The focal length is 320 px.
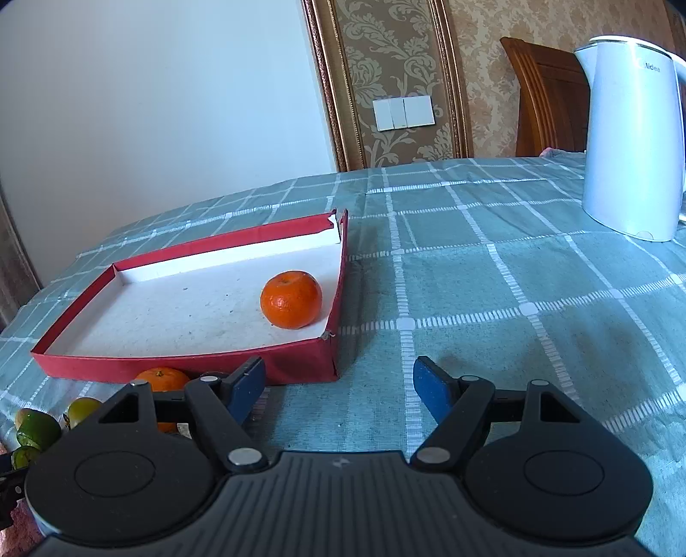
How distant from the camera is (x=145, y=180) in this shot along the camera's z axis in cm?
80.6

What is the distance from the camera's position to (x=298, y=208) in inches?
18.65

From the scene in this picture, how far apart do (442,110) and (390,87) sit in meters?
0.168

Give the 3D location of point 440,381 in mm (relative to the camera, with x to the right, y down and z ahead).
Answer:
(35, 33, 104)

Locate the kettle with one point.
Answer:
(630, 146)

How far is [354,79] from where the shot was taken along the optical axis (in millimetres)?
710

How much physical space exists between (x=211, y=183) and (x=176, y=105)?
0.269 meters

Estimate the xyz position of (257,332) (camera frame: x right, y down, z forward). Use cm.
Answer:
(-6.2, 3.4, 23.4)

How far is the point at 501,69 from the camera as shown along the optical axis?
2.554 feet

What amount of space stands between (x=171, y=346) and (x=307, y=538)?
240mm

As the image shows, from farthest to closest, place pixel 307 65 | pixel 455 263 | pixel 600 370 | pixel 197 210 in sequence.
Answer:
pixel 307 65 > pixel 197 210 > pixel 455 263 > pixel 600 370

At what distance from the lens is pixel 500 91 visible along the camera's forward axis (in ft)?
2.677

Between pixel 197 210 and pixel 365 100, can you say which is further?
pixel 365 100

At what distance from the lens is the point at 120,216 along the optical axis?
0.840 metres

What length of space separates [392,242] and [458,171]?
282mm

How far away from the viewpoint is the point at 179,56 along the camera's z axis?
2.121ft

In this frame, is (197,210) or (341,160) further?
(341,160)

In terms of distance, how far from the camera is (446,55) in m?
0.705
